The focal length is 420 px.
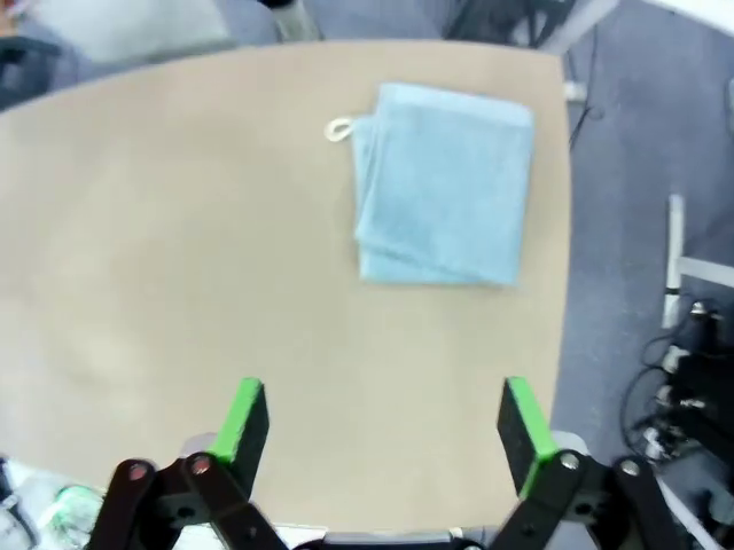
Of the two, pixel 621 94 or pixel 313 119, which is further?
pixel 621 94

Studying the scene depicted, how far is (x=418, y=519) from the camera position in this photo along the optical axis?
0.487 meters

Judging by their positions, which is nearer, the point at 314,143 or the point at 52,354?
the point at 314,143

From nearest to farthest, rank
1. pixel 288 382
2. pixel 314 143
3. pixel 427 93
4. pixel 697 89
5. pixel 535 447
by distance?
1. pixel 535 447
2. pixel 427 93
3. pixel 314 143
4. pixel 288 382
5. pixel 697 89

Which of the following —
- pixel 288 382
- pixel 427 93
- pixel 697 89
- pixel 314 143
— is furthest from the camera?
pixel 697 89

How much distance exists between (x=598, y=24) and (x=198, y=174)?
59.22 inches

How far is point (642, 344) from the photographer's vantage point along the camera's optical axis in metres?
1.339

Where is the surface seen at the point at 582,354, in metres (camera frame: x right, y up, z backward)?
(0.768, -0.253, -1.354)

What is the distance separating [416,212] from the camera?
0.399 m

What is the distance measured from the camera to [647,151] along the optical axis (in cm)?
122.1

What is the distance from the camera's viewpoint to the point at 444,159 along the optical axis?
0.391 m

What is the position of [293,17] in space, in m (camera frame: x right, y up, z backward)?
(-0.251, 0.883, -1.165)

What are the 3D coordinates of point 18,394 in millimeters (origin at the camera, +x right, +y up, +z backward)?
(-569, -179, -485)

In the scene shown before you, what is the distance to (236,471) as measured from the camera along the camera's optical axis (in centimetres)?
11.1

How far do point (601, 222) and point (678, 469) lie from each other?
1.258 meters

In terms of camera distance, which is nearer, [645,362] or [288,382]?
[288,382]

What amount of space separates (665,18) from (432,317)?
1.726 m

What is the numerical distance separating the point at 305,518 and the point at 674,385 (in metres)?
1.470

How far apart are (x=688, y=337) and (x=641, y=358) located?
0.817 feet

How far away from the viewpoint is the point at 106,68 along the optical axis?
122.5cm

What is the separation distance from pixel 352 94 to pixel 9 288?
0.562 meters

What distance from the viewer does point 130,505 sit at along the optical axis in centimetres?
8.4

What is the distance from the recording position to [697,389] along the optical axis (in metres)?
1.096
